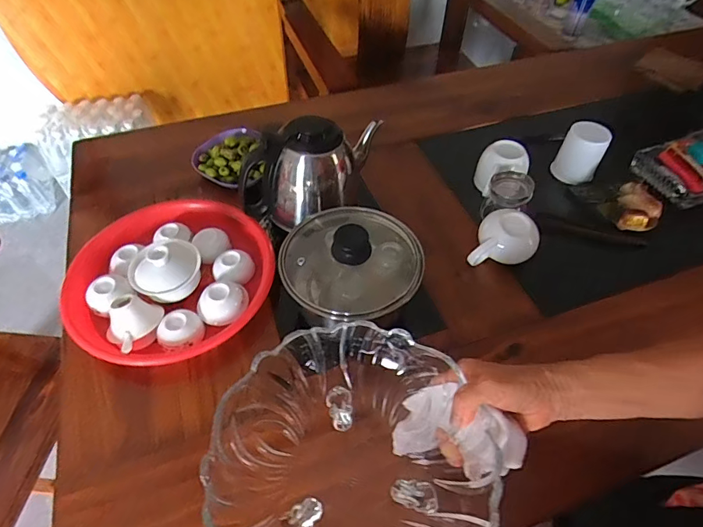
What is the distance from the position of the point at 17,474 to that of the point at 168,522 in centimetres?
53.6

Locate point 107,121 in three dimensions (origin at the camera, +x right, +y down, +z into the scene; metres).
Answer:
(-0.788, -0.459, 1.429)

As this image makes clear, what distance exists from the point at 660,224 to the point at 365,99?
524 millimetres

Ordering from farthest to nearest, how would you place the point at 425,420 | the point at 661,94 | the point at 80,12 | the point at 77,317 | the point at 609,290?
the point at 80,12, the point at 661,94, the point at 609,290, the point at 77,317, the point at 425,420

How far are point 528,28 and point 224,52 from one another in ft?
3.226

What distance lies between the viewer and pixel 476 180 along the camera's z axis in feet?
2.346

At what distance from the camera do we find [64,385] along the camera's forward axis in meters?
0.500

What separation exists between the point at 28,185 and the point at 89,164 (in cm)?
104.9

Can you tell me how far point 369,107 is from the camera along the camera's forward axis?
0.811 meters

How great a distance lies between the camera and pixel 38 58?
4.604 feet

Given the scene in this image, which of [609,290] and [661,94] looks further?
[661,94]

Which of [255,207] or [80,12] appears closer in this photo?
[255,207]

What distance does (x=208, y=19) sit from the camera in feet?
4.720

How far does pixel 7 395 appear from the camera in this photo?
2.747ft

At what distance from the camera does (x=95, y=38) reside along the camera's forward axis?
140.8 cm

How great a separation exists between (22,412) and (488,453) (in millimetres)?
858

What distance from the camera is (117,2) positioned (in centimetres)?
134.7

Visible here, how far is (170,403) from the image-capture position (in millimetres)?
485

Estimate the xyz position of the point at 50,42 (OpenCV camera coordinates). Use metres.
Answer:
(-0.940, -0.689, 1.382)

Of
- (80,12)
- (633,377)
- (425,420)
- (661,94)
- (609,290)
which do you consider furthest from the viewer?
(80,12)

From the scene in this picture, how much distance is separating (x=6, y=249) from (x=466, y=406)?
6.013 ft

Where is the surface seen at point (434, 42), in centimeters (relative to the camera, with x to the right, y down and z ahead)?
(30.6, -81.6, 163.7)

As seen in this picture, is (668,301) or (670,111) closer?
(668,301)
